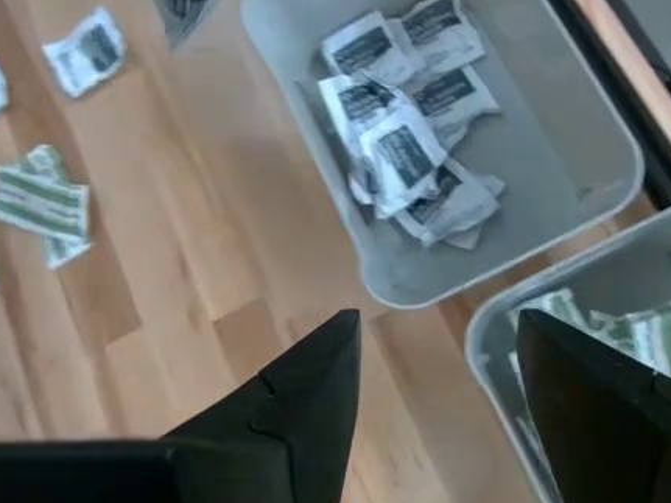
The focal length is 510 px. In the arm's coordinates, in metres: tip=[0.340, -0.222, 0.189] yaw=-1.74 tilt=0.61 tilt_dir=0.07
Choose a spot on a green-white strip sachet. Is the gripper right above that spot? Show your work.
Green-white strip sachet: at (38, 204)
Going straight down, the gripper lands at: (466, 342)
Error right in the image ≈ -0.293 m
Error up in the image ≈ 0.094 m
Image right, in the arm's axes = (cos(yaw), sin(yaw)) = (cos(-1.74), sin(-1.74)) = (-0.168, -0.986)
Image up, in the arm's axes = (-sin(yaw), cos(yaw)) = (0.986, -0.168)
Move = error right × image right + error up × image up = -0.293 × (-0.168, -0.986) + 0.094 × (0.986, -0.168) = (0.142, 0.273) m
Goal = tip + move = (0.340, -0.222) + (0.142, 0.273) = (0.482, 0.051) m
Distance to move = √(0.142² + 0.273²) = 0.308 m
Lined up (within 0.02 m)? 0.308 ≥ 0.02, so no
